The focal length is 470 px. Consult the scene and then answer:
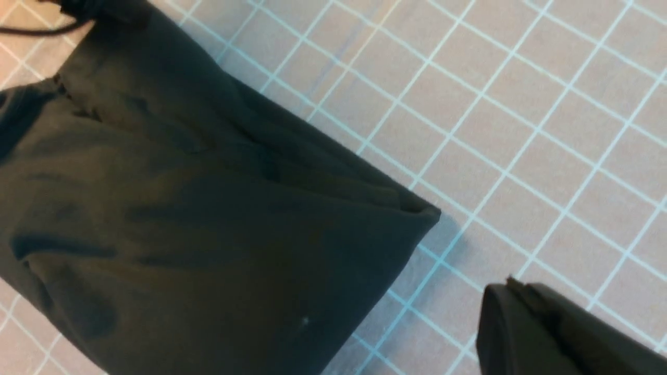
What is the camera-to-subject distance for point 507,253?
331 mm

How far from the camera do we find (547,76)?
351mm

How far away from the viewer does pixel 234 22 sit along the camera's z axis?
39.8 cm

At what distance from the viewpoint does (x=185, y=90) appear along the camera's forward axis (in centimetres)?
35.5

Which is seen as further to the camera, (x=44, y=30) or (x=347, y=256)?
(x=44, y=30)

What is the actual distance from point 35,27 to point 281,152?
0.888 ft

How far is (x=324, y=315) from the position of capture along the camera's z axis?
31.9 cm

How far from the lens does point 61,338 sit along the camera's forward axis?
36.6 centimetres

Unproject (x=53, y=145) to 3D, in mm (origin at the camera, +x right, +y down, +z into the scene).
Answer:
(-235, -41, 384)

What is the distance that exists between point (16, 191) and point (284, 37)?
0.817 feet

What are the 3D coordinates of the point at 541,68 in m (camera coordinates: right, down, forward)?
(0.147, -0.095, 0.353)

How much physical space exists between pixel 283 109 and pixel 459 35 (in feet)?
0.484

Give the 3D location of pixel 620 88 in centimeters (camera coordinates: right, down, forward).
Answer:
(20.0, -7.7, 34.2)

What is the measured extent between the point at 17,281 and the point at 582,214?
42.4cm

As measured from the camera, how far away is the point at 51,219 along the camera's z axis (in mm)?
368

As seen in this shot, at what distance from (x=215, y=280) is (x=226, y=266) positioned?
12 millimetres

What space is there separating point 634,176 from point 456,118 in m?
0.127

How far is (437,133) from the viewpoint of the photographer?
1.166 feet

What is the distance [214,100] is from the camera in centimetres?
35.2

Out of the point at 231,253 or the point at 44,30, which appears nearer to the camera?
the point at 231,253
